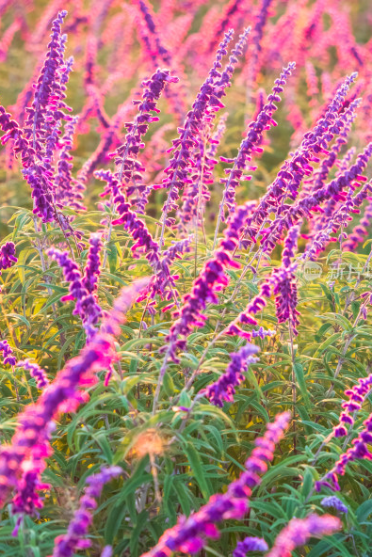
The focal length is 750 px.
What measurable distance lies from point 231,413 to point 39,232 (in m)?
1.54

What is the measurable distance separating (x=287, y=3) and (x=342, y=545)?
12027mm

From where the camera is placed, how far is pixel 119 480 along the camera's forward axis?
377 centimetres

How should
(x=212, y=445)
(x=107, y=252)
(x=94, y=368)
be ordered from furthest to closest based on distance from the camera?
(x=107, y=252)
(x=212, y=445)
(x=94, y=368)

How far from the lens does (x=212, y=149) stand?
4899 millimetres

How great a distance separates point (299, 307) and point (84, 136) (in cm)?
612

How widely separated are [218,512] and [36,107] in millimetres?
2543

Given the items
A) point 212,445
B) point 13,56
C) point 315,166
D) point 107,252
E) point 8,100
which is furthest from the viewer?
point 13,56

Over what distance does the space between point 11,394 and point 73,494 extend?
1.11 m

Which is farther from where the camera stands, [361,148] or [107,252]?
[361,148]

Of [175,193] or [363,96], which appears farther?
[363,96]

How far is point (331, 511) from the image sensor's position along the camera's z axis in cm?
363

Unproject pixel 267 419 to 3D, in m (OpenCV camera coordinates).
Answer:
(0.42, 0.73, 3.86)

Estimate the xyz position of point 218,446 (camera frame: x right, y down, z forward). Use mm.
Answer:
(151, 768, 3429)

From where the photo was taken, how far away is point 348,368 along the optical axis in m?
4.78

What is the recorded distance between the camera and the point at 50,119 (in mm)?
4321

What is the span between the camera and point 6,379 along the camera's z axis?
14.7 feet

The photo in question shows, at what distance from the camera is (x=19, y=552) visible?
2.94m

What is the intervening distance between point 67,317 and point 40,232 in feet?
1.72

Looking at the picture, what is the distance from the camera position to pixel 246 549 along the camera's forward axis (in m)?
2.75

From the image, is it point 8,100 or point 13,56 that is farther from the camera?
point 13,56

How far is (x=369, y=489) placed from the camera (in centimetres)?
432

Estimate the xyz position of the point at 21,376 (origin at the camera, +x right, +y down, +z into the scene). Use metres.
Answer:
(-0.95, 0.56, 4.33)
